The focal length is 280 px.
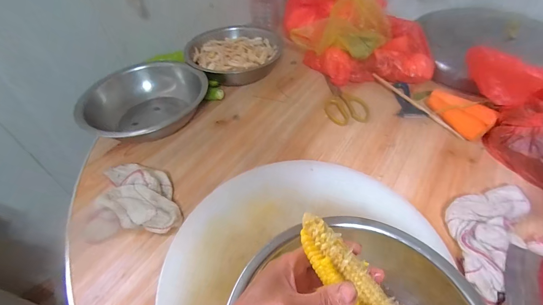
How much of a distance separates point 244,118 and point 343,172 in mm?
291

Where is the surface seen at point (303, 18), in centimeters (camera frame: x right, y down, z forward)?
(10.5, -44.2, 92.7)

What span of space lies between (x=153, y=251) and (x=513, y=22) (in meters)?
1.000

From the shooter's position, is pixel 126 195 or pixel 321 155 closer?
pixel 126 195

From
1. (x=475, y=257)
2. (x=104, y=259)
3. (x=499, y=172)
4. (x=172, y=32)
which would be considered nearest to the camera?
(x=475, y=257)

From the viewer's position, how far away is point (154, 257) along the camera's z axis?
470 mm

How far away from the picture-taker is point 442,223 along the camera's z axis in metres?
0.479

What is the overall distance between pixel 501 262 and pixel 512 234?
0.059 metres

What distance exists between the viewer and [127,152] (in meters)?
0.629

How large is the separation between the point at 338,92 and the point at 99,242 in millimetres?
621

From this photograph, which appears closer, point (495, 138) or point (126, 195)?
point (126, 195)

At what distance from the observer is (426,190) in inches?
20.81

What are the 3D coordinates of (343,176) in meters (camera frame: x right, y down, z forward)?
(0.132, 0.044, 0.517)

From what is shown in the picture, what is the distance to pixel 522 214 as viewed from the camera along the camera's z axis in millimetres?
459

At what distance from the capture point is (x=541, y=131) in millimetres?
510

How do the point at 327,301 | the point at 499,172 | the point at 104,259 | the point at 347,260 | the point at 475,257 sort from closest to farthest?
the point at 327,301 → the point at 347,260 → the point at 475,257 → the point at 104,259 → the point at 499,172

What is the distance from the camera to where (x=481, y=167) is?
0.555 meters

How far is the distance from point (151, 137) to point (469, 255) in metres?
0.646

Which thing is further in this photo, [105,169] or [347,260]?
[105,169]

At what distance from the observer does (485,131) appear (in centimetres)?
59.1

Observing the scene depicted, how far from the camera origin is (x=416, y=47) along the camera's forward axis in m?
0.749

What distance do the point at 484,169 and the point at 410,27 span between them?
0.471 meters

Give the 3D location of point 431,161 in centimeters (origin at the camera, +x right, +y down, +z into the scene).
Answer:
(32.5, 1.8, 57.3)
